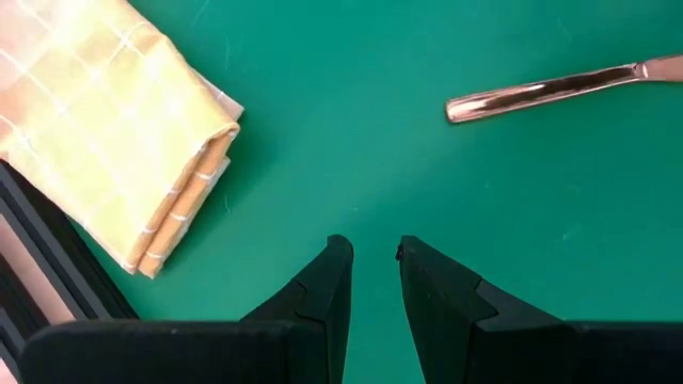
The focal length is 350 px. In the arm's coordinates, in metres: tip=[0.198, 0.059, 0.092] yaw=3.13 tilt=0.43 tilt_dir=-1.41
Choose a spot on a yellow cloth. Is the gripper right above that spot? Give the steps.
Yellow cloth: at (107, 127)
Spot straight below the gripper: (374, 238)
Gap right in the picture ≈ -0.164 m
Gap up in the picture ≈ 0.068 m
Picture right, in the arm's axes = (cos(yaw), sin(yaw)) = (cos(3.13), sin(3.13)) = (-1.000, 0.012)
Picture up, in the arm's axes = (-sin(yaw), cos(yaw)) = (-0.012, -1.000)
Move = gap right × picture right + gap up × picture up = -0.164 × (-1.000, 0.012) + 0.068 × (-0.012, -1.000) = (0.163, -0.070) m
New position = tip + move = (0.198, 0.059) + (0.163, -0.070) = (0.361, -0.011) m
Length of the move = √(0.163² + (-0.070)²) = 0.177 m
Lined up (within 0.02 m)? 0.177 ≥ 0.02, so no
